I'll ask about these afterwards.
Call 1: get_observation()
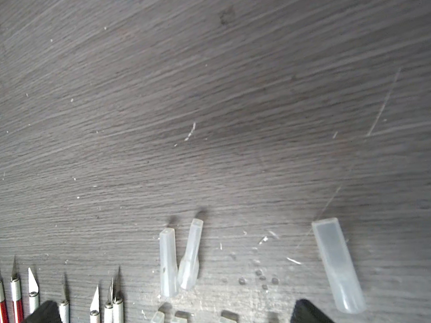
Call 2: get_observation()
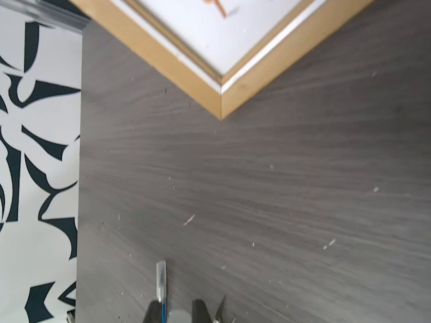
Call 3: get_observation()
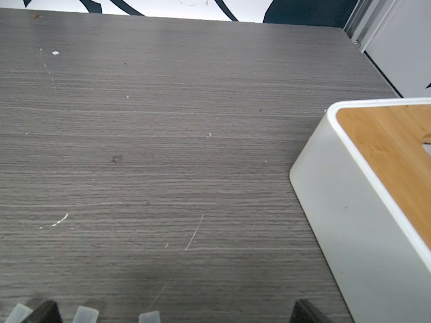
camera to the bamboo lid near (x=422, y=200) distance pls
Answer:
0.136 metres
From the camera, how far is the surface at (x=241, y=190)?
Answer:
0.194 metres
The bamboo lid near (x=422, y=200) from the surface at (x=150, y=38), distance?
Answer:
0.327 metres
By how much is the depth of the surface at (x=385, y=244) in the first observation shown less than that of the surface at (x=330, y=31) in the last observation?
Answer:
0.293 metres
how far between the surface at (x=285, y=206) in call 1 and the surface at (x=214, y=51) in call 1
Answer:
0.090 metres
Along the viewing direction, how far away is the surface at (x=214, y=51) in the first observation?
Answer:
0.141 metres
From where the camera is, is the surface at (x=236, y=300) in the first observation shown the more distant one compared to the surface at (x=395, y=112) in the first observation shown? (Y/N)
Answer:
Y
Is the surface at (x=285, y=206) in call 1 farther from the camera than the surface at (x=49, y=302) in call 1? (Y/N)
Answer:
Y
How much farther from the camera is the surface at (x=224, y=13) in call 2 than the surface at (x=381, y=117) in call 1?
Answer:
0.044 metres
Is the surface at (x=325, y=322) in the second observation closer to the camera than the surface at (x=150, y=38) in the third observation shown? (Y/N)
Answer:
Y
